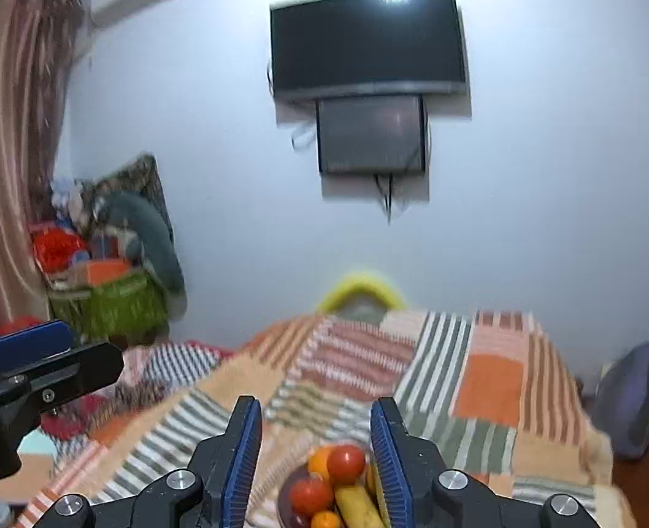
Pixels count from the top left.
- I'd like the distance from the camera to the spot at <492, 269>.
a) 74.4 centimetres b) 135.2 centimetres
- b) 135.2 centimetres
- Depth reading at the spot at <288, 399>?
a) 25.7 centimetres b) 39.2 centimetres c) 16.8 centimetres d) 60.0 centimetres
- d) 60.0 centimetres
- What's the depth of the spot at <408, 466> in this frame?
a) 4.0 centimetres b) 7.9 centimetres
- b) 7.9 centimetres
